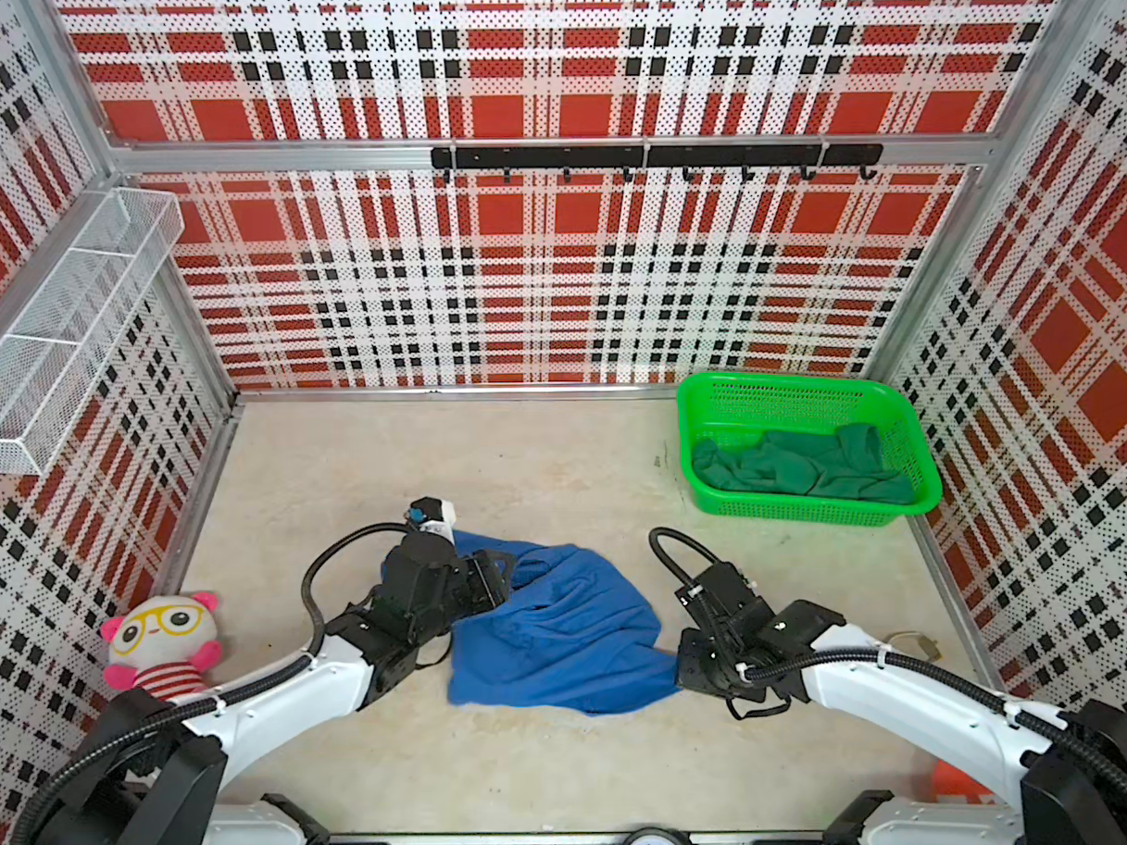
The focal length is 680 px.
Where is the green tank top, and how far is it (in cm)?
(845, 464), 110.9 cm
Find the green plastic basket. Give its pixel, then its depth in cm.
(713, 407), 114.5 cm
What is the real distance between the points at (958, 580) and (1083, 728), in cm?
67.5
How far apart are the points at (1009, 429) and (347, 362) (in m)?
1.05
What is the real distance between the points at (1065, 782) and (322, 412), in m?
1.09
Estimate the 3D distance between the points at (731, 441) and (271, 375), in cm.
83.5
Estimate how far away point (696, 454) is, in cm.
109.9
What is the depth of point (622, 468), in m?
1.14
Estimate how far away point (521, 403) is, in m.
1.24
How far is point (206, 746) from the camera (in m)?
0.45
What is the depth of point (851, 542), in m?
1.03
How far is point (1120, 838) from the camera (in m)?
0.41
